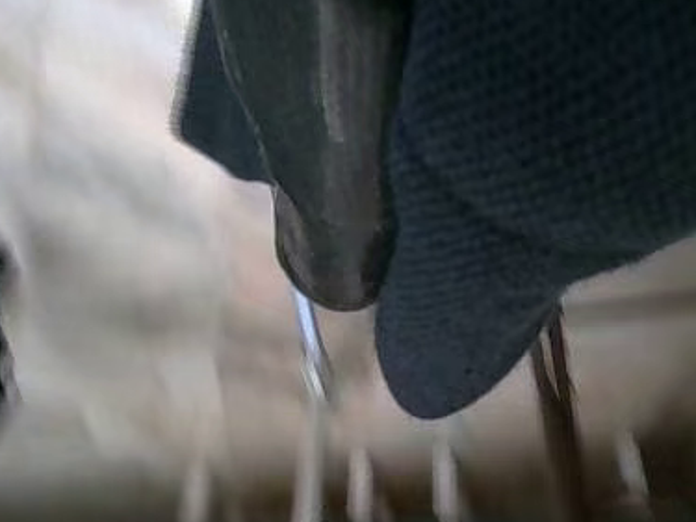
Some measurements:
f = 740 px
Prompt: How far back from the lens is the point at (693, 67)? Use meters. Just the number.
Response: 0.067

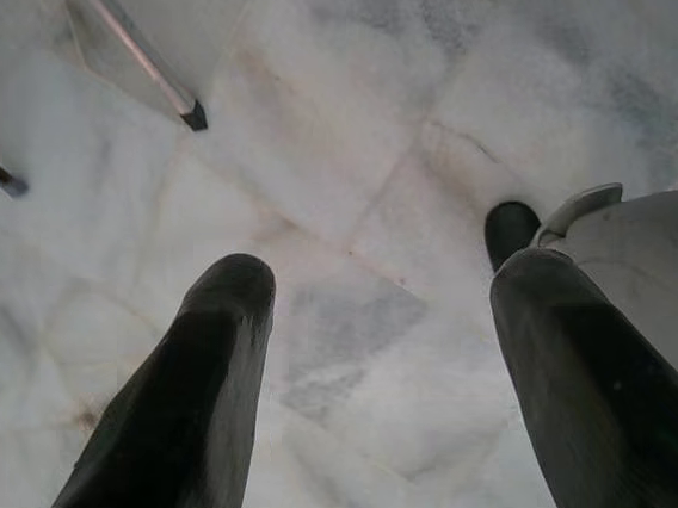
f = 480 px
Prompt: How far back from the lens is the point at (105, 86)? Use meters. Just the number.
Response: 0.645

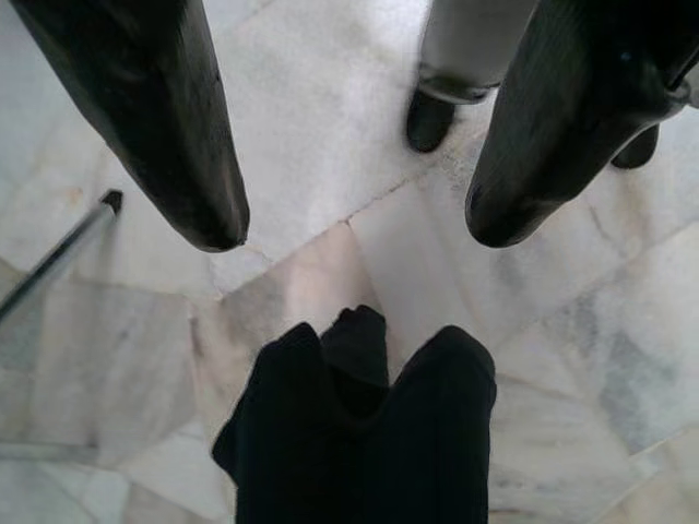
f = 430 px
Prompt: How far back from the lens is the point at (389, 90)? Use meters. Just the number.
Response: 0.620

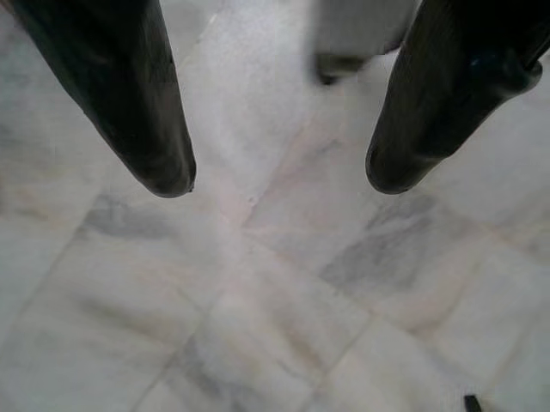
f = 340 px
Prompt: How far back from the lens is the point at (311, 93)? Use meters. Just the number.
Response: 0.612

